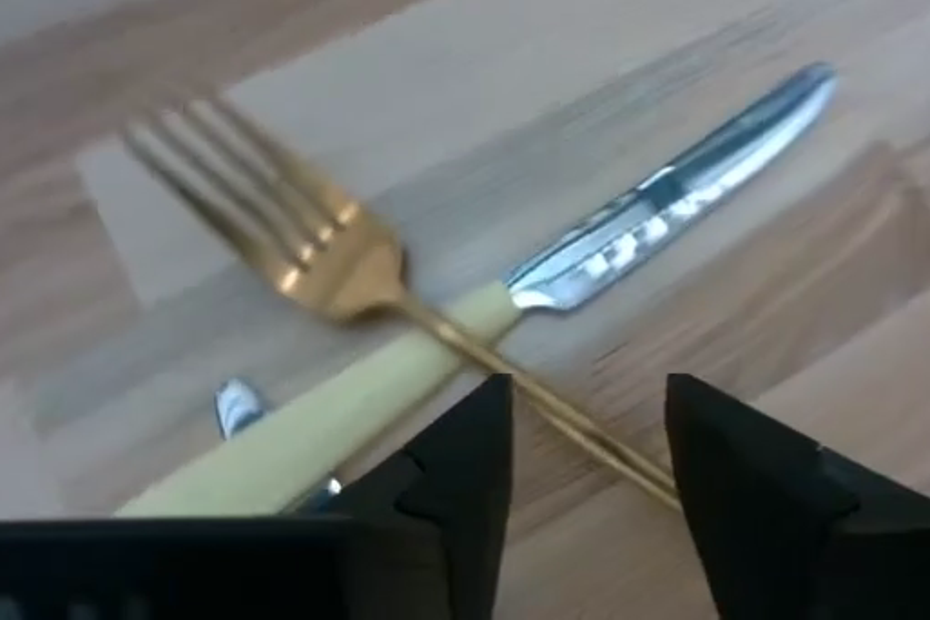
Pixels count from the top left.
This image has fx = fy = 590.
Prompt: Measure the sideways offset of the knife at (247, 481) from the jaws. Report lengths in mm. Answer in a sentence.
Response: The left/right displacement of the knife at (247, 481) relative to the tool tip is 70 mm left.

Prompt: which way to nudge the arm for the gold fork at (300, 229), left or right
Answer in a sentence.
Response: To bring the tool in line with the gold fork at (300, 229), nudge it left.

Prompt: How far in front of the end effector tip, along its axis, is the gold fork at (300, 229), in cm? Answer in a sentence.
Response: Looking down the gripper's axis, the fingertips are behind the gold fork at (300, 229) by 4.2 cm.

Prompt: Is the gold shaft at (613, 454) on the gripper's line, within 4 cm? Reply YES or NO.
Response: YES.

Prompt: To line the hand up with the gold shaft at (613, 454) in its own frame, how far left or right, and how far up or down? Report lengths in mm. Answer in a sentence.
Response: Aligning the claw with the gold shaft at (613, 454) in the gripper's own frame takes 8 mm right and 25 mm down.

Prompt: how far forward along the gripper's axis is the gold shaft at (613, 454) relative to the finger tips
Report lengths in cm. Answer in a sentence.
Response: Only counting the approach direction, the gold shaft at (613, 454) is forward of the fingertip plane by 2.0 cm.

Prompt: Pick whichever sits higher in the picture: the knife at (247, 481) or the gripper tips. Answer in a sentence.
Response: The gripper tips are higher in the picture.

